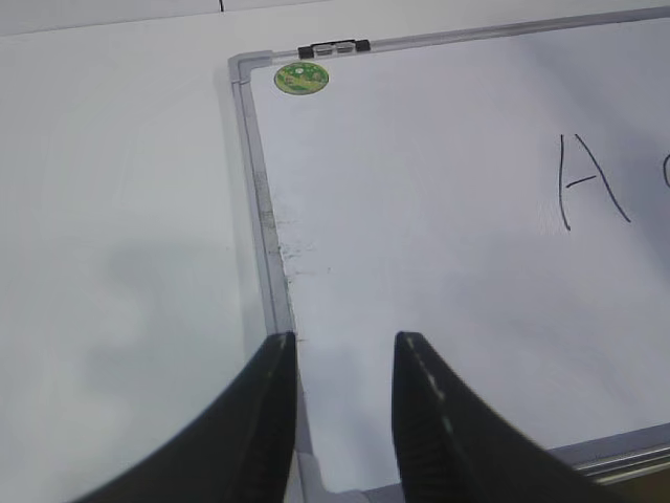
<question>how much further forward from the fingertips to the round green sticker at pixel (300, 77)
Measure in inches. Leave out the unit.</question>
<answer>17.6</answer>
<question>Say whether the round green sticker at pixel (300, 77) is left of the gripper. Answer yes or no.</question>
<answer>Yes.</answer>
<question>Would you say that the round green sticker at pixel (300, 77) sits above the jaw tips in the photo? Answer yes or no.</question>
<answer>Yes.</answer>
